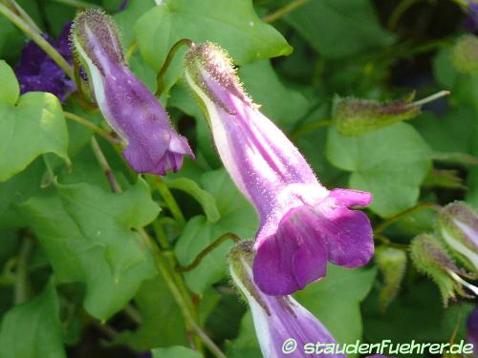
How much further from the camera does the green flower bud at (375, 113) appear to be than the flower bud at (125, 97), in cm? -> 4 cm
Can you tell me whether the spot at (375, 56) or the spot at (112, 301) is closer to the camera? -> The spot at (112, 301)
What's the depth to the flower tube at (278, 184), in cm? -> 21 cm
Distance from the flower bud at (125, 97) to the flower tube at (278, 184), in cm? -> 3 cm
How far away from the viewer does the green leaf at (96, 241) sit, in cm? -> 24 cm
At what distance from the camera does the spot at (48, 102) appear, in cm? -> 23 cm
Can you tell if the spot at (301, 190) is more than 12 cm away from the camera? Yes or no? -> Yes
